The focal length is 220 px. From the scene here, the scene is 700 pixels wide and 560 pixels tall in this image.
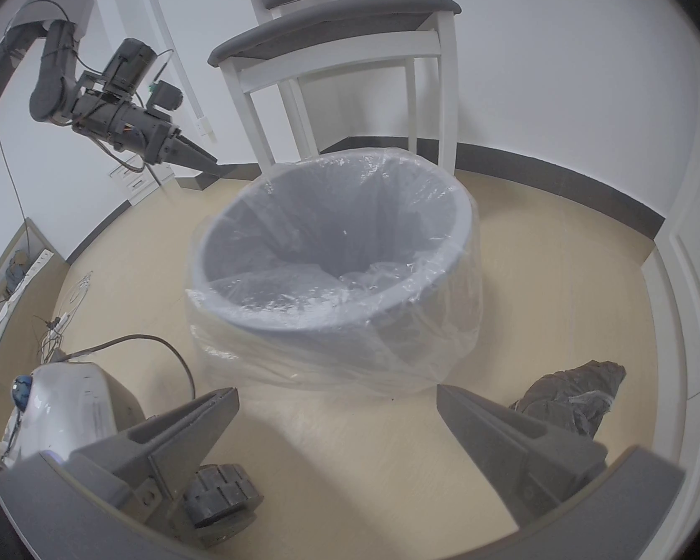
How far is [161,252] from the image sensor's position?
68.6 centimetres

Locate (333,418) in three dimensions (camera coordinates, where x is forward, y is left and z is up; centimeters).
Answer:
(27.0, 2.1, -19.3)

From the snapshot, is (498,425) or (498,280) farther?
(498,280)

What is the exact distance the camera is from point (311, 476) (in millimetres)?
220

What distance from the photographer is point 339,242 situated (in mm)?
285

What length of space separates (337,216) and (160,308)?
0.581 meters

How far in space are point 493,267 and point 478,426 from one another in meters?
0.411

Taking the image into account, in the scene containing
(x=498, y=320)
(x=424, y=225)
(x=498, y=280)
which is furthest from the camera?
(x=498, y=280)

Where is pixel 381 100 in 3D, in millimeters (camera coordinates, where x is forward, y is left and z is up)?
(630, -121, 630)

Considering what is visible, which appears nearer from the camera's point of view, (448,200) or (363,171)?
(448,200)

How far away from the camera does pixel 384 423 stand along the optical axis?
257 millimetres

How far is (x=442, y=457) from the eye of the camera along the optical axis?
215mm

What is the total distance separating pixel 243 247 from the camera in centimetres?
19.8

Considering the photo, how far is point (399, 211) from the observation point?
0.228 metres

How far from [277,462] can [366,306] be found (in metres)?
0.296

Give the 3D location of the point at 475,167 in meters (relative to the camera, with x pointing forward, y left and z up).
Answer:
(0.627, -0.427, 0.375)

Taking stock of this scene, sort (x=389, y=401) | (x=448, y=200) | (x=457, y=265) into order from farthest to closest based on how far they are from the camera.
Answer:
(x=389, y=401)
(x=448, y=200)
(x=457, y=265)

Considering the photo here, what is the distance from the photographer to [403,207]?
220 mm

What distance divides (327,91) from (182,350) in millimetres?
914

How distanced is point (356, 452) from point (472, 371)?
19.7cm

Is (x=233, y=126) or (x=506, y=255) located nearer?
(x=506, y=255)

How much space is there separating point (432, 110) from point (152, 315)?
3.476ft

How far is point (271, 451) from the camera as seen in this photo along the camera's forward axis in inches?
9.65
